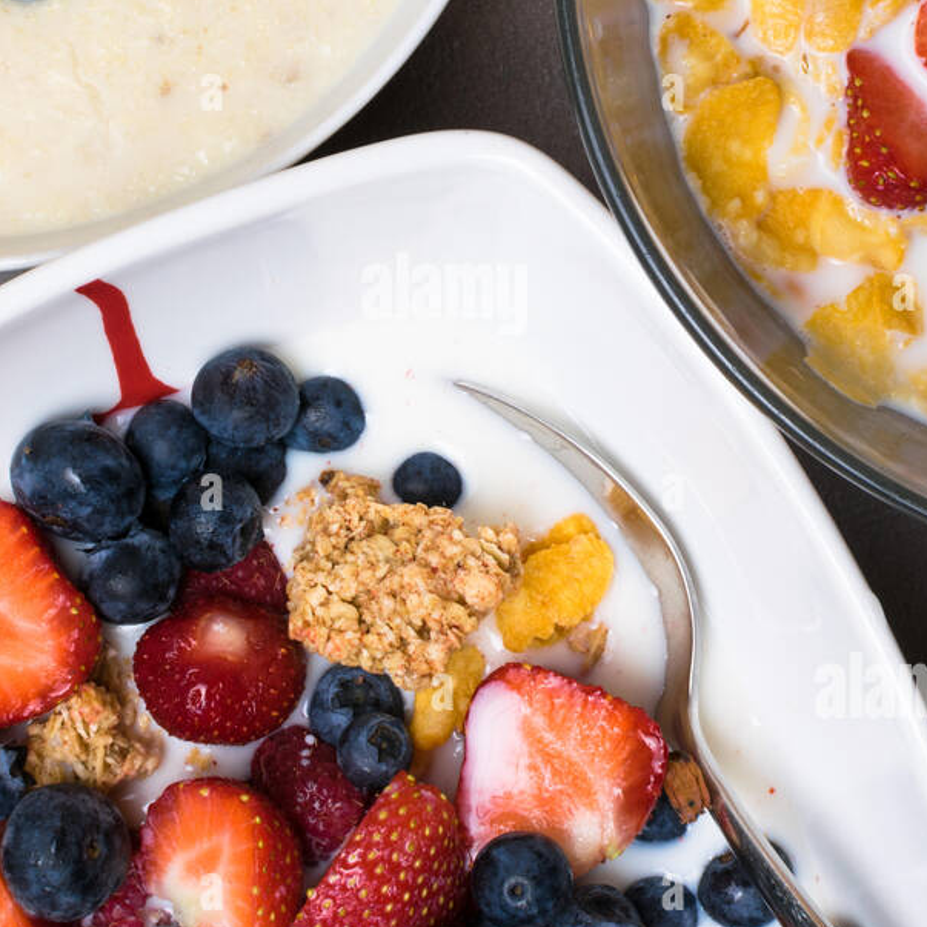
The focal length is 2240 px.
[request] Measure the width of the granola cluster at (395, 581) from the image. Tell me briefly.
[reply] A gripper closing on the granola cluster at (395, 581) needs an opening of about 1.0 inches.
